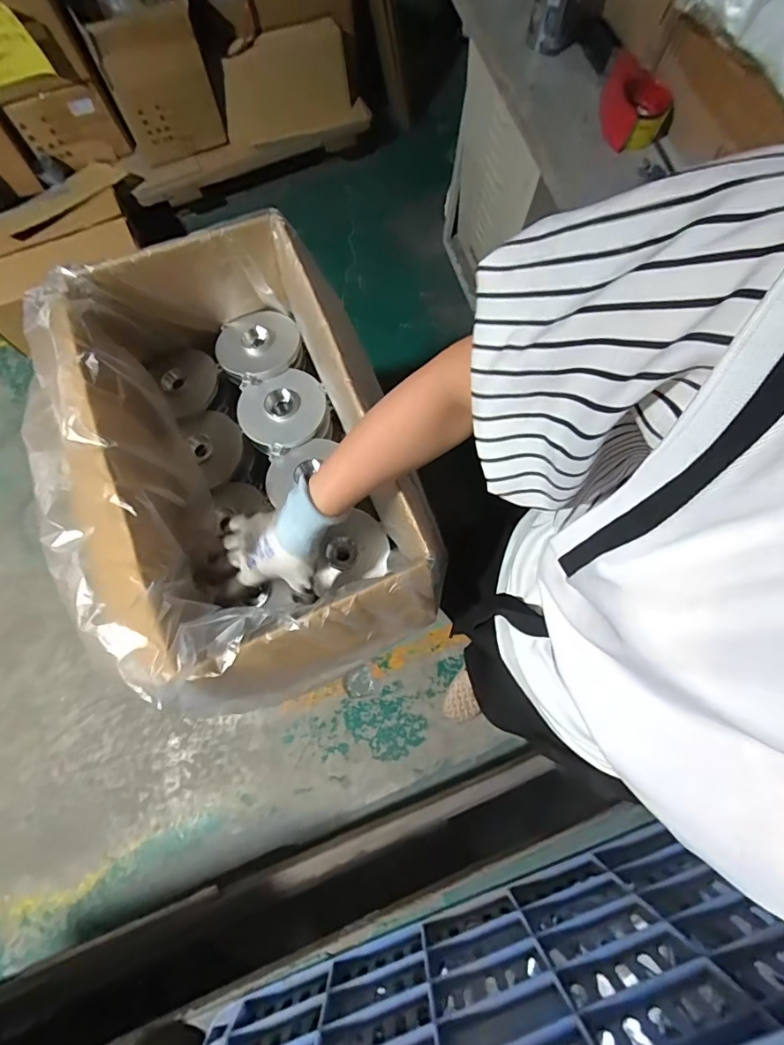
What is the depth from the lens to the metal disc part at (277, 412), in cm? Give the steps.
Edge pixels: (240, 427), (326, 396)
Real span across the line of sight ≈ 11.8 cm
Span in pixels = √((326 − 240)² + (427 − 396)²) = 91 px
Focal length ≈ 500 px
Depth = focal length × real span ÷ span in pixels = 500 × 11.8 ÷ 91 = 64.8 cm
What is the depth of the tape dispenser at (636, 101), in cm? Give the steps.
Edge pixels: (622, 50), (622, 152)
Real span across the line of sight ≈ 15.7 cm
Span in pixels = 152 − 50 = 102 px
Depth = focal length × real span ÷ span in pixels = 500 × 15.7 ÷ 102 = 77.0 cm
